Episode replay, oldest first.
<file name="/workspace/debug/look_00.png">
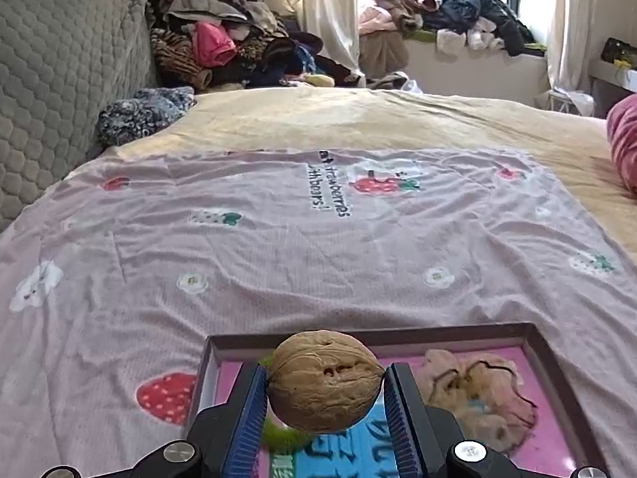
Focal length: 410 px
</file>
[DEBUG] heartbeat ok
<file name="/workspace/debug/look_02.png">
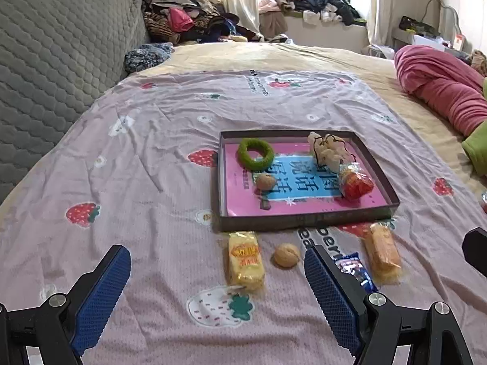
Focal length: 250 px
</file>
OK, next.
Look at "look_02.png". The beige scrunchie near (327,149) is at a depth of forty-four centimetres.
